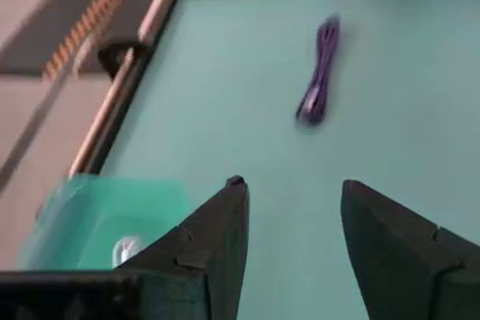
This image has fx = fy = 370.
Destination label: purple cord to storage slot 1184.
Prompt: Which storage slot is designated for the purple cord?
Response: The purple cord is designated for storage slot 1184.

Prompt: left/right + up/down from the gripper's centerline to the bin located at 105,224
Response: Left: 17.0 centimetres, then down: 16.1 centimetres

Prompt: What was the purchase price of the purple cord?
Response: The purchase price of the purple cord cannot be determined from the photo.

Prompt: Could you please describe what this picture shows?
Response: The picture shows two dark gripper fingers above a pale teal surface, with a bundled purple cord lying on it and a translucent green container holding a small whitish item at the lower left.

